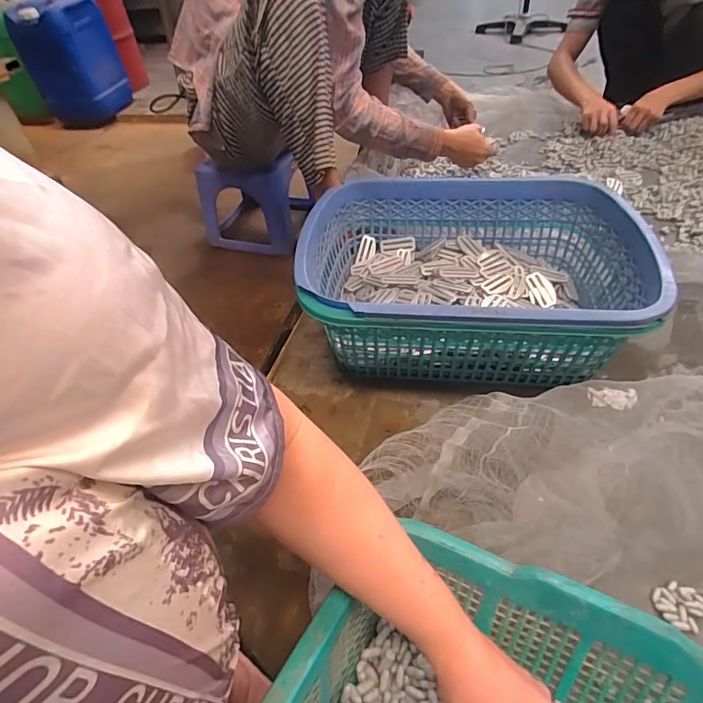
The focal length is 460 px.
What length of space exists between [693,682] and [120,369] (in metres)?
0.437

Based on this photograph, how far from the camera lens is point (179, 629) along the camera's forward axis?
182 millimetres

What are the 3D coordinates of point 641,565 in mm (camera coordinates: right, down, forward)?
(286, 212, 453)

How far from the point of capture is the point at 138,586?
0.163m

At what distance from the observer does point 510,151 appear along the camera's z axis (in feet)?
3.842

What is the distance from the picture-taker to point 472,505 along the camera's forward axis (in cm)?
51.4

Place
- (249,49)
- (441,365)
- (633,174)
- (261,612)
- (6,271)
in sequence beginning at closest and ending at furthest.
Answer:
(6,271)
(261,612)
(441,365)
(249,49)
(633,174)

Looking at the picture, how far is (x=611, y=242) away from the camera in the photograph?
663mm

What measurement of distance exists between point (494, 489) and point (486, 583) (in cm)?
12.1

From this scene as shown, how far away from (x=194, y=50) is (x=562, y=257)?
0.772 metres

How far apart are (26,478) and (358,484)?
220mm

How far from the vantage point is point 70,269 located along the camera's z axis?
0.131 meters

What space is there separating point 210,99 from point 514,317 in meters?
0.701

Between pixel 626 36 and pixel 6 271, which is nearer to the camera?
pixel 6 271

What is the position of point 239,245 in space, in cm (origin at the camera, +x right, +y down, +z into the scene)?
(-29.7, -28.1, 121.1)

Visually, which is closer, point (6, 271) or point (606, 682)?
point (6, 271)

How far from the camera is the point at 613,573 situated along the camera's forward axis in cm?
44.5

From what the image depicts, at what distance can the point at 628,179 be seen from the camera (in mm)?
999

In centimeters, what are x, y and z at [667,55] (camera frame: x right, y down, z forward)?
(81.8, -76.5, 118.6)

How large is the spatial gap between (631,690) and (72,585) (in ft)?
1.374

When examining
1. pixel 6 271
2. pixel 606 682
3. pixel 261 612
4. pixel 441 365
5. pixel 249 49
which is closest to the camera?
pixel 6 271

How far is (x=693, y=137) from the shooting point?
3.512ft

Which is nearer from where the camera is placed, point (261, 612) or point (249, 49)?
point (261, 612)
